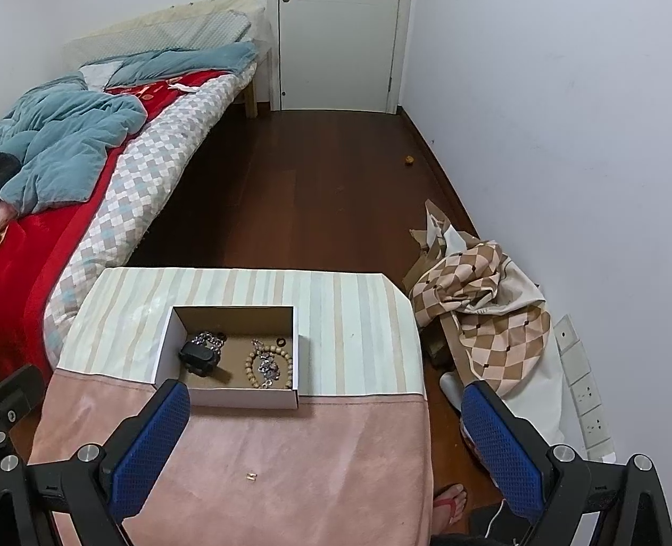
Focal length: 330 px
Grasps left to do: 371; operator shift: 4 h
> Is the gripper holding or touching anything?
No, its two blue-padded jaws are open with nothing between them.
> Camera-to-point located at (250, 476) range? [cm] No need to be exact.
33 centimeters
> Depth difference? point (430, 107) vs. point (369, 358). [cm] No need to be exact.
120 centimeters
> What's the depth to the sandal located at (450, 502)? [cm] No need to be exact.
62 centimeters
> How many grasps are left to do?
371 grasps
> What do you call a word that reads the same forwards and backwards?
It is called a palindrome.
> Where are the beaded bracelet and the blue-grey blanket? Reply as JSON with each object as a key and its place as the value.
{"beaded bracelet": "in the open box on the table", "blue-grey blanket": "on the bed"}
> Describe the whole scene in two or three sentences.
The view looks down a narrow bedroom with a dark wooden floor, a white door at the far end and an unmade bed along the left side. In front is a table with a striped cover and a pinkish-brown cloth, holding some small items. Checkered fabric is piled against the wall on the right.
